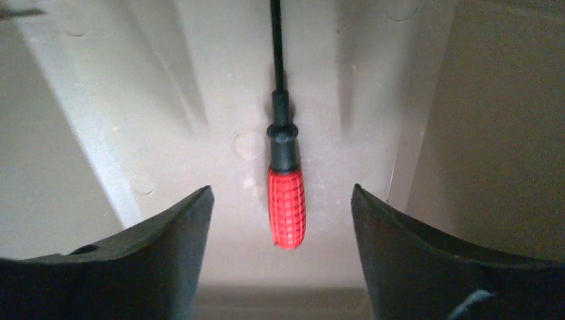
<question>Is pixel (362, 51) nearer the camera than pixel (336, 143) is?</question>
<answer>yes</answer>
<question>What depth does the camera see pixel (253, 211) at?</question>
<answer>about 0.194 m</answer>
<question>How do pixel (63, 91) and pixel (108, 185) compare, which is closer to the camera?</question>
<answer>pixel (63, 91)</answer>
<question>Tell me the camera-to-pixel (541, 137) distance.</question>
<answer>about 0.080 m</answer>
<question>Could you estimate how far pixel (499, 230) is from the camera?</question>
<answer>about 0.096 m</answer>
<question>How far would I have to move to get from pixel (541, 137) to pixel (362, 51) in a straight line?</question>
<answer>about 0.079 m</answer>
